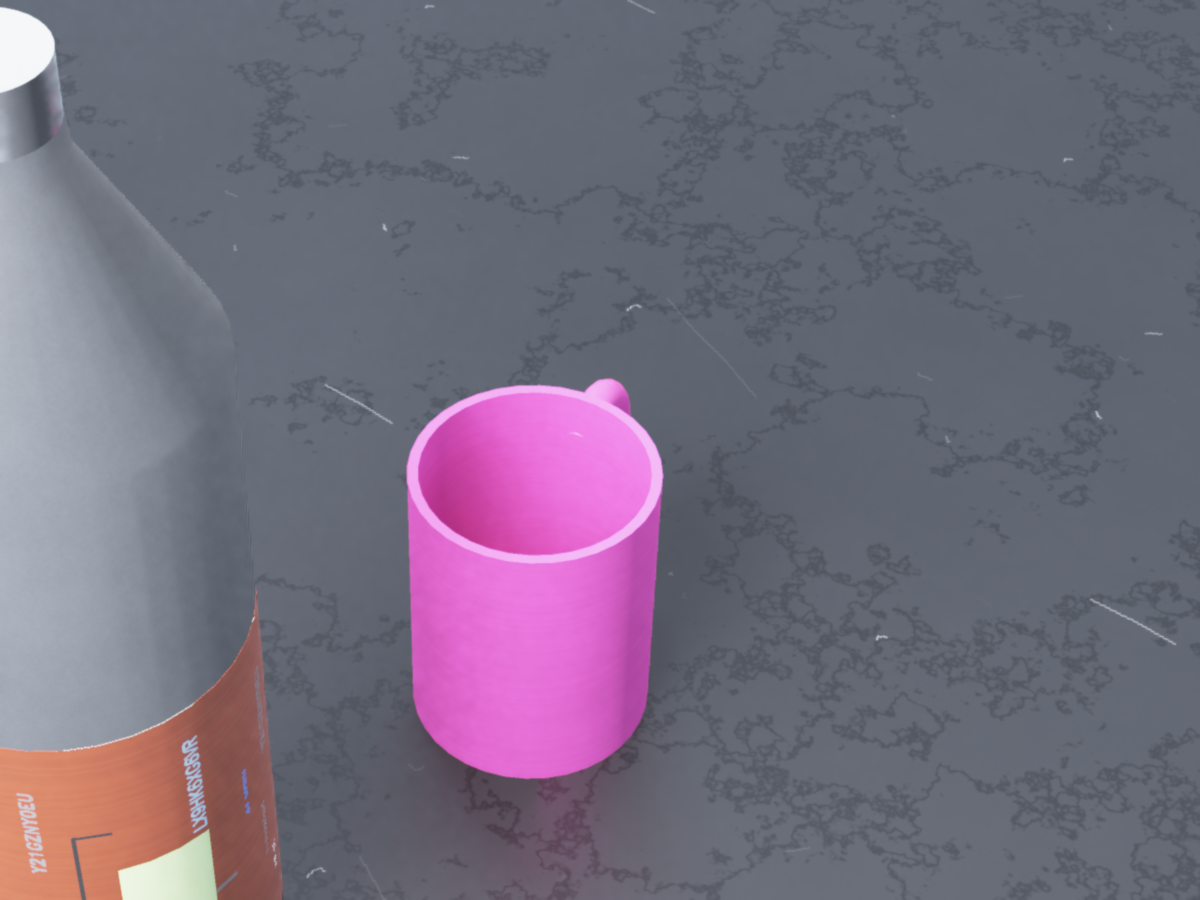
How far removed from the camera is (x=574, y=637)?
71.2cm

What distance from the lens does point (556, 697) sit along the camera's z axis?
2.389 feet

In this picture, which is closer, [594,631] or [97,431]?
[97,431]

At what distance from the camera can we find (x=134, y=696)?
0.55 metres

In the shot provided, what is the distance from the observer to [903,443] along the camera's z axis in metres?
0.86

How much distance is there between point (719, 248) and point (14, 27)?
0.48 metres

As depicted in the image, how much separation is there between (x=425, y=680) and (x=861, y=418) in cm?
20.6

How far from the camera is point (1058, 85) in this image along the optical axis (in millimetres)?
1022

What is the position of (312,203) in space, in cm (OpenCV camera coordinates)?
(-10.9, -9.3, 95.0)

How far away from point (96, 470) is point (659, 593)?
0.33m

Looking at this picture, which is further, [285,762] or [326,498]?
[326,498]

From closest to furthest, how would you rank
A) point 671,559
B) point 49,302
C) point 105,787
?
point 49,302
point 105,787
point 671,559

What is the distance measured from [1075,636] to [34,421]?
407 millimetres

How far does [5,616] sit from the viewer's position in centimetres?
52.5

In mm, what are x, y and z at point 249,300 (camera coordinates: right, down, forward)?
(-127, -54, 908)

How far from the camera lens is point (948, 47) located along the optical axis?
103.9 centimetres

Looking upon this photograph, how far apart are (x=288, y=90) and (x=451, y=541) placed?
0.36 meters

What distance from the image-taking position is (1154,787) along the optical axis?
0.76m

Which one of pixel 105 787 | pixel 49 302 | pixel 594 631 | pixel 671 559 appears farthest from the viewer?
pixel 671 559

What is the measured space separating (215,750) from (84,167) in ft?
0.50

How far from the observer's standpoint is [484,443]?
748 millimetres

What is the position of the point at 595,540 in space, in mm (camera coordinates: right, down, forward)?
(-1, 28, 773)

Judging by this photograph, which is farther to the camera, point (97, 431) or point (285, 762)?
point (285, 762)
